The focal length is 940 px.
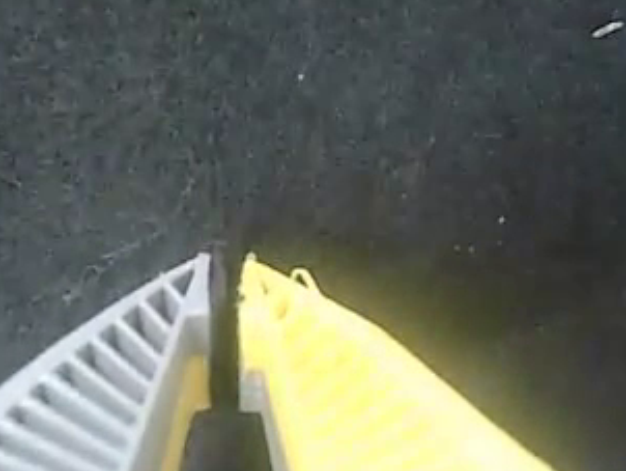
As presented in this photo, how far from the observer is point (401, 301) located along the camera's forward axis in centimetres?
14.2

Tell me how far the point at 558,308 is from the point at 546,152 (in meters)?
0.023

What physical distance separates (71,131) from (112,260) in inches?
0.81

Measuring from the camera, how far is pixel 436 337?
0.464ft

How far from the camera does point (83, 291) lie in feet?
0.471

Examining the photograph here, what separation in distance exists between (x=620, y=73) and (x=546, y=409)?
50 mm

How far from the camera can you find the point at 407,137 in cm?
14.0

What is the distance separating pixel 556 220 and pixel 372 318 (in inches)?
1.20

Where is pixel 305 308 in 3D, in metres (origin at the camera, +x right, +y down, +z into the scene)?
(-0.001, 0.009, 0.119)

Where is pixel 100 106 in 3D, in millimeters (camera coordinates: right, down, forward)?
(-32, -20, 142)

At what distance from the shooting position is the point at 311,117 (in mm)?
141

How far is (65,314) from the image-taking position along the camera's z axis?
0.144 m

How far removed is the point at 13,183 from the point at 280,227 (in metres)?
0.041

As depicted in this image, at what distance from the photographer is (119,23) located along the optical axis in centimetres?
14.2

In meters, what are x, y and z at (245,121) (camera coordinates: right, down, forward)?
(-0.010, -0.017, 0.141)

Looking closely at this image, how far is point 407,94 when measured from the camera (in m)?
0.138

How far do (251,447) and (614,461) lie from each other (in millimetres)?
52

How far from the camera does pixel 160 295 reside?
0.120 metres
